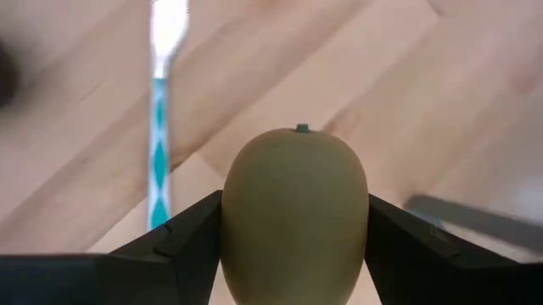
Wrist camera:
For a robot that picked up the olive-brown oval fruit @ (x=297, y=206), which way would it carry it to reach the light-blue handle, left or right in the frame?
left

Relative to the photo, should the olive-brown oval fruit @ (x=297, y=206) be pushed down or up so it arrives at the light-blue handle?
up

Which way does the light-blue handle need to move relative to the camera to reach the olive-brown oval fruit @ (x=297, y=206), farther or closer?
closer

